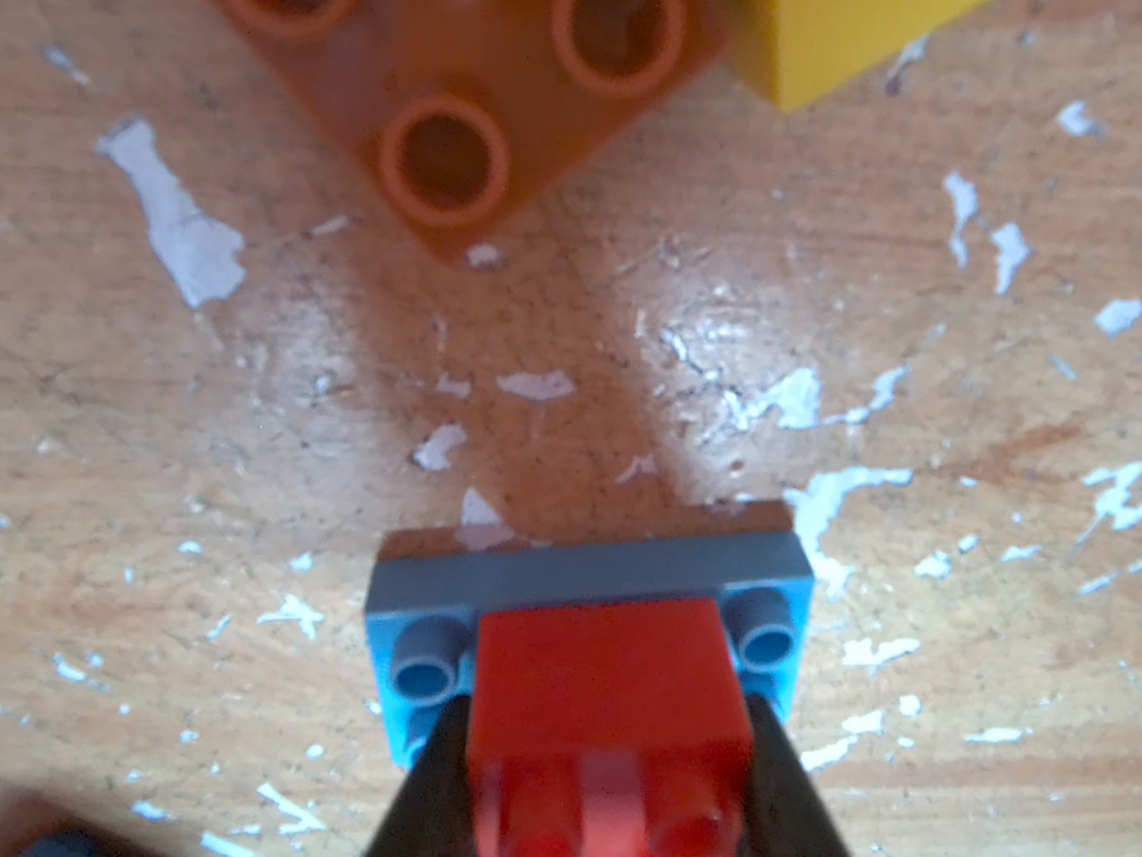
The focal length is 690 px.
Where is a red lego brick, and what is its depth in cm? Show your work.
Location: (612, 734)
Edge pixels: (472, 789), (748, 763)
Apparent size = √((748 - 472)² + (789 - 763)²) = 277 px
Physical size ≈ 3.1 cm
Depth = focal length × physical size / apparent size = 690 × 3.1 / 277 = 7.7 cm
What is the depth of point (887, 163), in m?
0.082
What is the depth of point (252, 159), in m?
0.073
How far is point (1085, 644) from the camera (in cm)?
12.9
